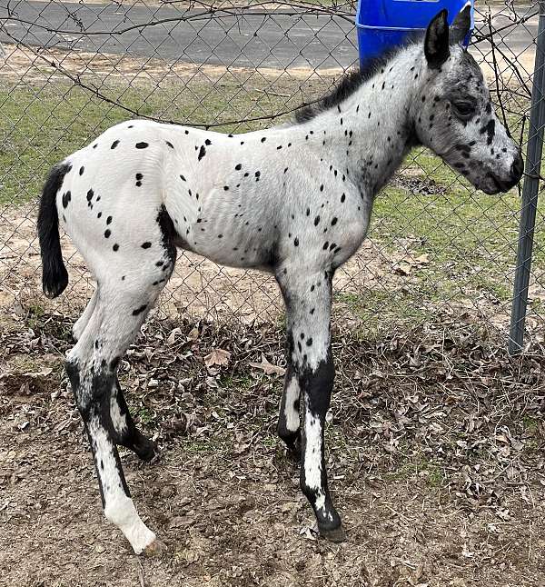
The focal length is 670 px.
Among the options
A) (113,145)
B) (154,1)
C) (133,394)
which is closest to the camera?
(113,145)

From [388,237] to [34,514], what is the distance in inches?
142

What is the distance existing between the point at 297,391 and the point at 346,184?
109cm

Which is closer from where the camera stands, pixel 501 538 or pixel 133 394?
pixel 501 538

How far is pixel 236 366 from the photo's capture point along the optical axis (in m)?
4.14

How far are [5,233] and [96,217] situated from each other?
330cm

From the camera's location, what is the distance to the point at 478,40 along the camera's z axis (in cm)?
345

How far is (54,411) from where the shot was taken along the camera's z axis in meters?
3.81

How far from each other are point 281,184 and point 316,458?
4.05ft

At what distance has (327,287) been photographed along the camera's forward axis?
290 centimetres

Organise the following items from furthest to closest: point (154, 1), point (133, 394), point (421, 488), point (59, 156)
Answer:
point (154, 1) > point (59, 156) > point (133, 394) > point (421, 488)

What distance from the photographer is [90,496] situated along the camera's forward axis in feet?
10.6

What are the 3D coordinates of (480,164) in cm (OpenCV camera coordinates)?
(87, -54, 279)

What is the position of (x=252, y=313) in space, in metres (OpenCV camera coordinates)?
(-0.14, 0.14, 4.63)

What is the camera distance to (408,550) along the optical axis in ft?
9.62

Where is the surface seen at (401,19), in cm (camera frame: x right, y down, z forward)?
(56, -118, 287)

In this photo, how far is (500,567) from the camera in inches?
112

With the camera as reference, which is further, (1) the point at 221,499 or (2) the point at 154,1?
(2) the point at 154,1

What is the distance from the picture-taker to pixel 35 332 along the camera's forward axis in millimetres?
4414

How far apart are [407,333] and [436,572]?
1775 mm

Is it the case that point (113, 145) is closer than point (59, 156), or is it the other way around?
point (113, 145)

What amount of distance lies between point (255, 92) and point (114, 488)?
26.0 feet

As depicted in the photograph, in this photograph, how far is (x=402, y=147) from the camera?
9.53 ft
